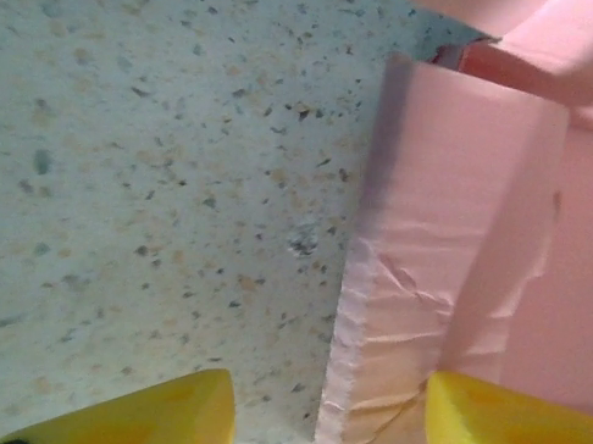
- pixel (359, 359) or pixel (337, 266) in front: pixel (359, 359)
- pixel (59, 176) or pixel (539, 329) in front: pixel (59, 176)
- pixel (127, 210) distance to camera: 4.5 inches
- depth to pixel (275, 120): 4.7 inches
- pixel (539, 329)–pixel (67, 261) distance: 5.1 inches
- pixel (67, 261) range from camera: 4.5 inches
